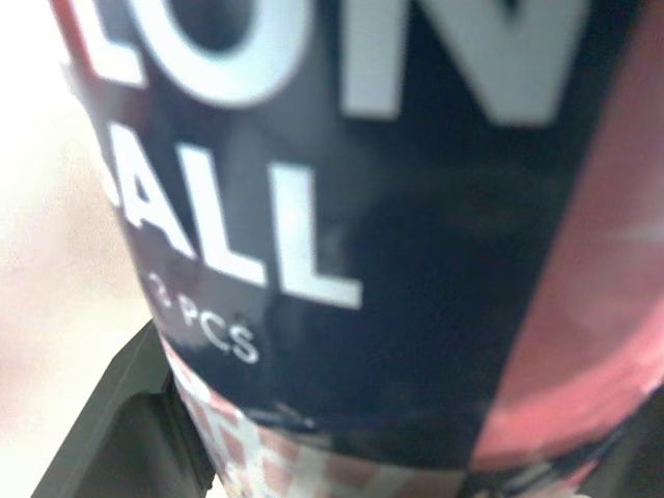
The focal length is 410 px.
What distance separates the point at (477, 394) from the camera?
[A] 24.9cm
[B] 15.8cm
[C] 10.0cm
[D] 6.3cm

[D]

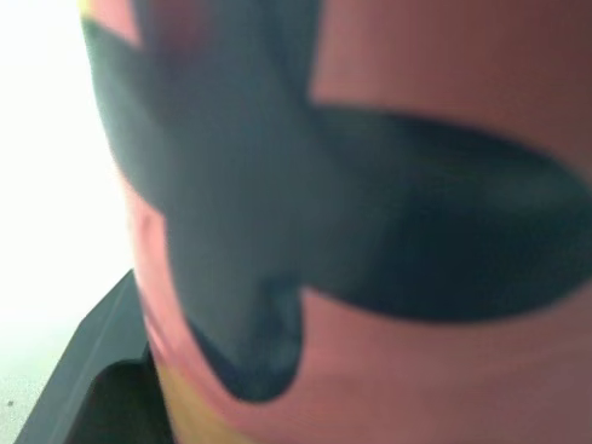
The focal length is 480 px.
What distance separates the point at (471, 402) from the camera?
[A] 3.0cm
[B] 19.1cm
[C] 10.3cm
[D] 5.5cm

[D]

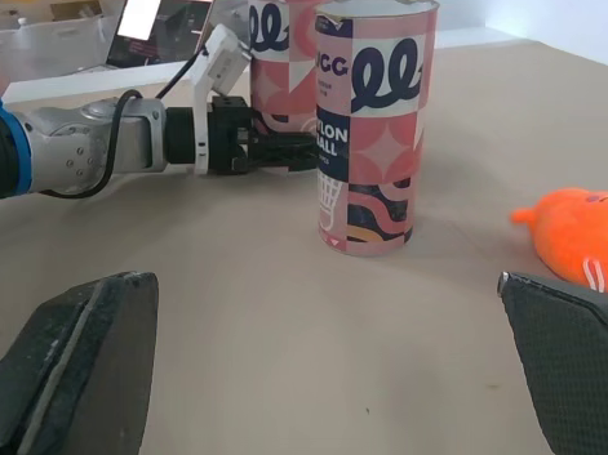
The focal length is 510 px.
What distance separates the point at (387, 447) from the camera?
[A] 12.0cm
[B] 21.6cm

[B]

